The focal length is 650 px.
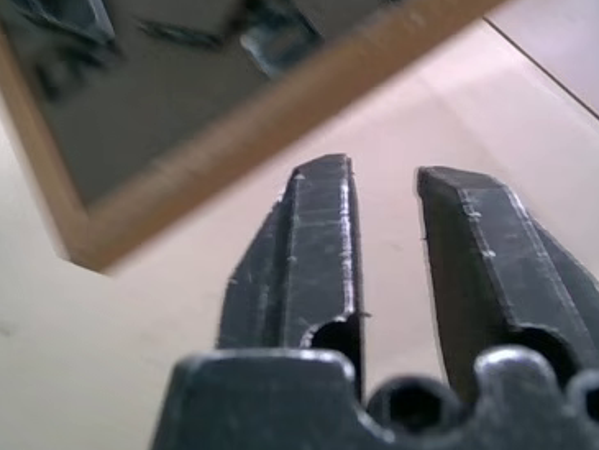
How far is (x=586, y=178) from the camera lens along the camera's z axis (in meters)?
0.29

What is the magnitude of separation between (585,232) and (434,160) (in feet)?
0.25

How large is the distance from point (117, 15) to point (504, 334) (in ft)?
0.65

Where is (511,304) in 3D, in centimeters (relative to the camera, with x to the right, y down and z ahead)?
(2.2, 0.8, 6.7)

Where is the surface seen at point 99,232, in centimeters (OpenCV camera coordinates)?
(-5.7, 0.2, 19.1)

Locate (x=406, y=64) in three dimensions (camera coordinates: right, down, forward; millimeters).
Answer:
(31, -47, 186)

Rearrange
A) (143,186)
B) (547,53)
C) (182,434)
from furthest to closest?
(547,53), (143,186), (182,434)

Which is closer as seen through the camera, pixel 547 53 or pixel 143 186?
pixel 143 186

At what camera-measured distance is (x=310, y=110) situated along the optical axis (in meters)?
0.18

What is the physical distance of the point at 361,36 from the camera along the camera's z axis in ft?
0.59

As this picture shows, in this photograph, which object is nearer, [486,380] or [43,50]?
[486,380]

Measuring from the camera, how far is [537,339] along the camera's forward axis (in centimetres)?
6.5

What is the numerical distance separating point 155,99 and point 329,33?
59mm

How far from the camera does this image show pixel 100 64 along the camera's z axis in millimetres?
219

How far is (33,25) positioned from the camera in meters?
0.23

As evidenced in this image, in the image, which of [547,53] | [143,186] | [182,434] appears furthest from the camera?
[547,53]

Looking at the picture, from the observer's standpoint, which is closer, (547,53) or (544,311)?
(544,311)

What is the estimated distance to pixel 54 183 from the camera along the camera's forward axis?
0.20m

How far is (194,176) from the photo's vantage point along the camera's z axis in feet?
0.60

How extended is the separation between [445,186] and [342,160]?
1.6cm

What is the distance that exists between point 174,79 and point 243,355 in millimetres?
159

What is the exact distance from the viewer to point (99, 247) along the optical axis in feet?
0.63

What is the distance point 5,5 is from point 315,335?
0.22 meters
